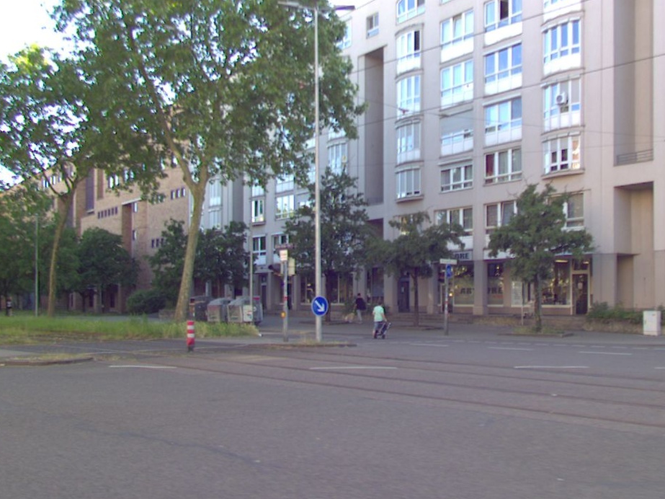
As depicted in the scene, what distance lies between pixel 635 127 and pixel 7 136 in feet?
107

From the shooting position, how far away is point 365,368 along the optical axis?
1441cm

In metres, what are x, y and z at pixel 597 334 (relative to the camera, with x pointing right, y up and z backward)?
(11.52, -3.59, -30.61)

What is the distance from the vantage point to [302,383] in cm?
1198

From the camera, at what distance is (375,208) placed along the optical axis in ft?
153

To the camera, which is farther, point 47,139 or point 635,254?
point 47,139

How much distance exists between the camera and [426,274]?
36932mm

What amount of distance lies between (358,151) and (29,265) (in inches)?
1236

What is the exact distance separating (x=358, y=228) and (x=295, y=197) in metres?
14.4

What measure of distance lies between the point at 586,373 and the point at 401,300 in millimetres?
34529

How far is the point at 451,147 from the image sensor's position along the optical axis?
135 feet

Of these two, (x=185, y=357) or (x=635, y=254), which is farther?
(x=635, y=254)

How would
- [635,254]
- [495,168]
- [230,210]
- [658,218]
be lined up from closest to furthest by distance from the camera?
[658,218] → [635,254] → [495,168] → [230,210]

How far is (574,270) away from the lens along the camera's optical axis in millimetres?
37169

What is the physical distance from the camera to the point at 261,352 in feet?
61.9

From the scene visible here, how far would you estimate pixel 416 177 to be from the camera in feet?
141

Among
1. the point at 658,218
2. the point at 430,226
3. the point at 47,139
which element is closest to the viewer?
the point at 658,218

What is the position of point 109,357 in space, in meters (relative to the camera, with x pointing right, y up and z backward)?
(-5.45, -2.56, -17.72)

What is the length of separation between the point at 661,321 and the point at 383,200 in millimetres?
20563

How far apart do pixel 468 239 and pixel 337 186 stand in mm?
8058

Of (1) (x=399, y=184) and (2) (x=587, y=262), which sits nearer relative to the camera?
(2) (x=587, y=262)

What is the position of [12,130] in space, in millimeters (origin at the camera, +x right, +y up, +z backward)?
(-16601, 5995, -38428)

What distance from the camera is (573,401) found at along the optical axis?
9758 millimetres
